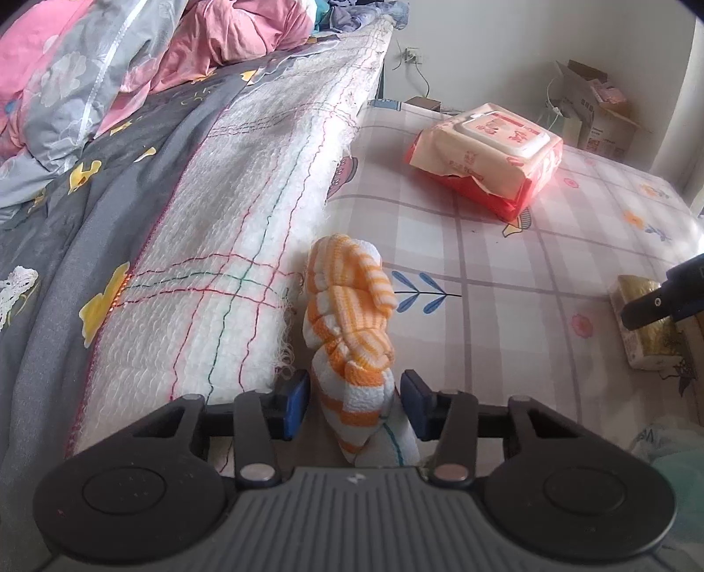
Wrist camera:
Please tell me the depth of the bed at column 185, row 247 as seen from the camera. Answer in centimetres. Tell me briefly.
Close to 17.6 cm.
will need to grip the striped sock, how wide is it
Answer in centimetres. Tell me briefly.
Best guess: 4.1 cm.
